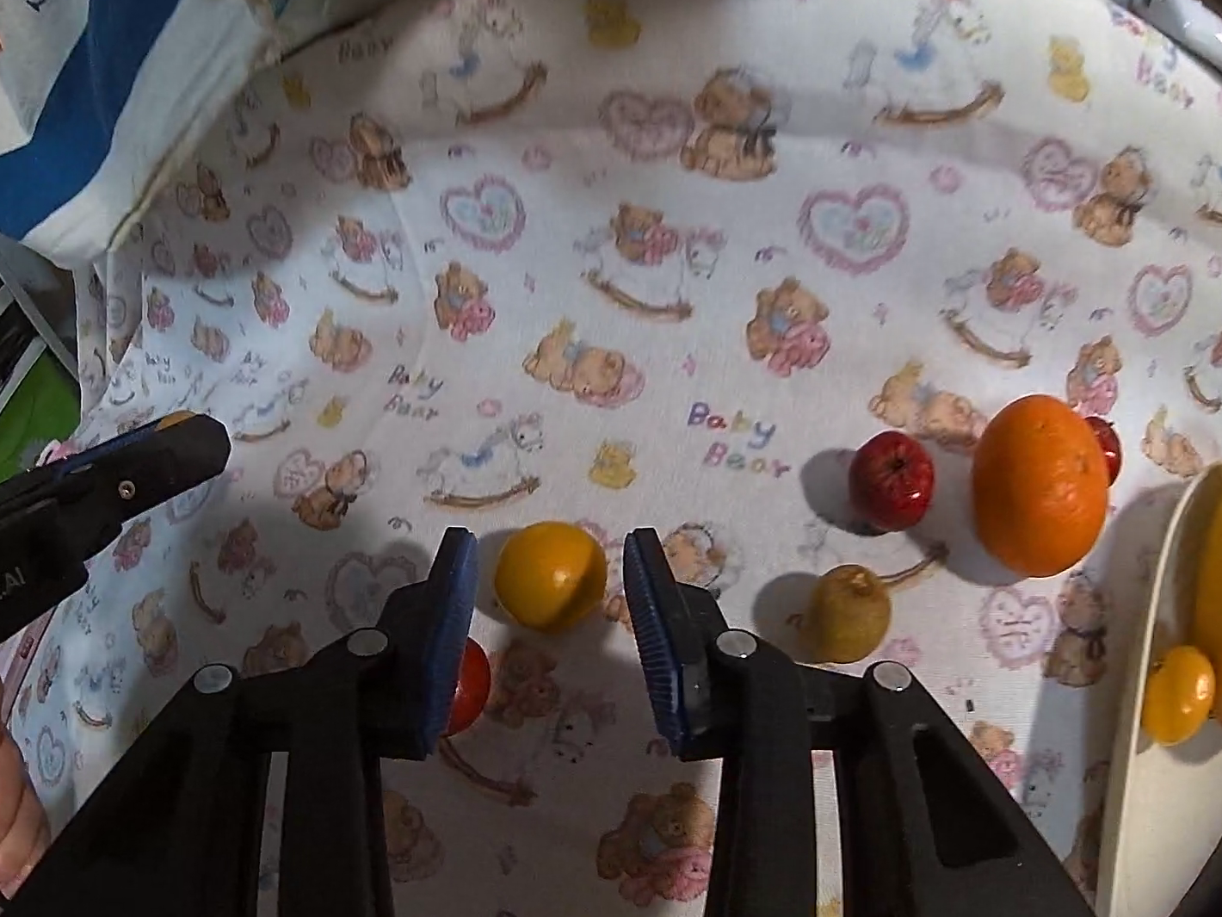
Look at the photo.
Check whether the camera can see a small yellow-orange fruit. Yes
